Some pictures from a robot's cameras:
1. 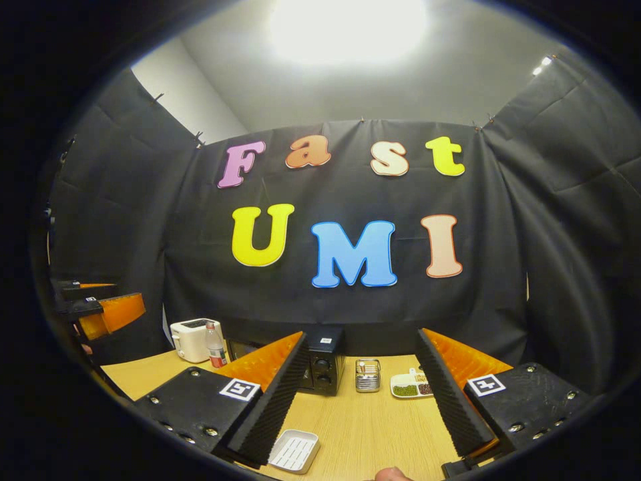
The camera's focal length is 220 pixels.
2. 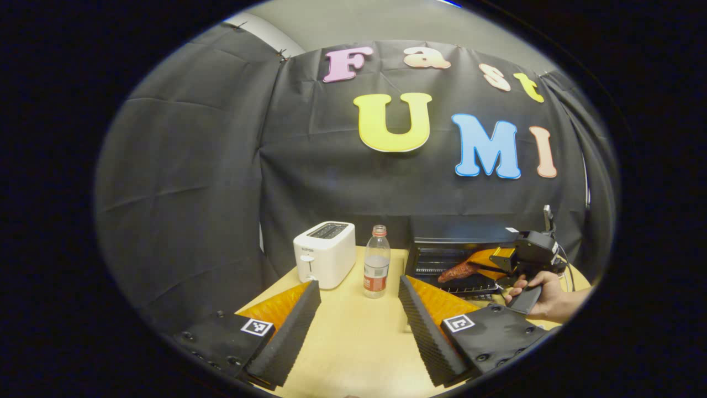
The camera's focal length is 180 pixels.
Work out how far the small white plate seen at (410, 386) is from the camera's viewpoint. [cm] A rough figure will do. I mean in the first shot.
43
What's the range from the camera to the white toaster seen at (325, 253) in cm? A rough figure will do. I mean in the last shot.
44
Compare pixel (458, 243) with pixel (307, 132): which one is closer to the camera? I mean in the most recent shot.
pixel (458, 243)
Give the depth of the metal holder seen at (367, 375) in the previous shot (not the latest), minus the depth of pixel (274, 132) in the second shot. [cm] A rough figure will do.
-28
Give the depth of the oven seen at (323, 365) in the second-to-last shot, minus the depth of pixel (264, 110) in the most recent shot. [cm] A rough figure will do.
-29
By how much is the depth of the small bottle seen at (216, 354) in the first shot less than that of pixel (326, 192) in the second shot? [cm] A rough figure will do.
25
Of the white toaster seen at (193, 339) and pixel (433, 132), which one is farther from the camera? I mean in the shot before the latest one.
pixel (433, 132)
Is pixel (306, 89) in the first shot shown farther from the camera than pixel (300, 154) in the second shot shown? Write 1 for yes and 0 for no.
1
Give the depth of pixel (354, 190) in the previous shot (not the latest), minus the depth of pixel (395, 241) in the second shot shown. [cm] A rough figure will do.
15
